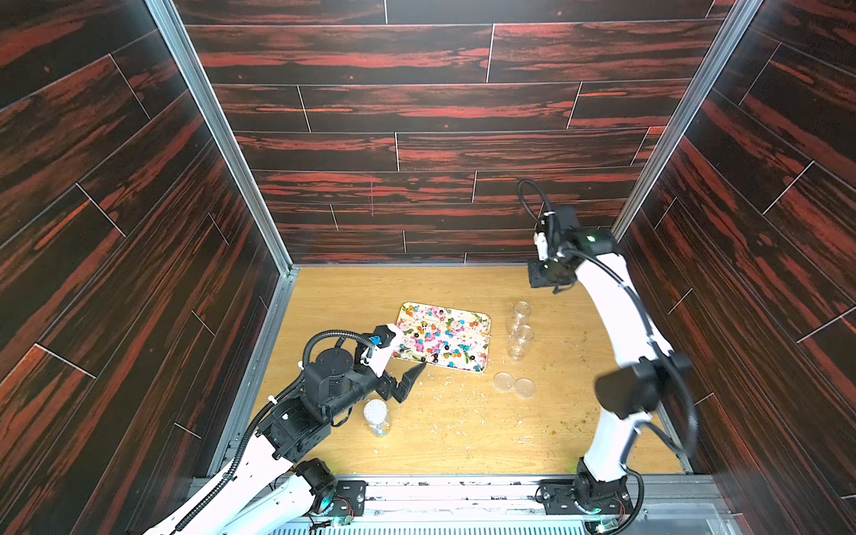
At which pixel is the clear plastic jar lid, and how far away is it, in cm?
(503, 381), 93.4 cm
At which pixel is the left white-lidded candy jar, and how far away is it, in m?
(376, 412), 0.763 m
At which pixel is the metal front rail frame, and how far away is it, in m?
(454, 506), 0.744 m
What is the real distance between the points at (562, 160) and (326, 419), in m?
0.89
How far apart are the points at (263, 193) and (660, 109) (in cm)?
113.5
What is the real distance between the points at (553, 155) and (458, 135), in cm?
27.8
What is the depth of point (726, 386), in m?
0.73
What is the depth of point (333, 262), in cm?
125.5
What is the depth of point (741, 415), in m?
0.69
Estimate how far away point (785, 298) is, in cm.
60.3
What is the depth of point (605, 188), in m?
1.01
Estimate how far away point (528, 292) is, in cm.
114.4
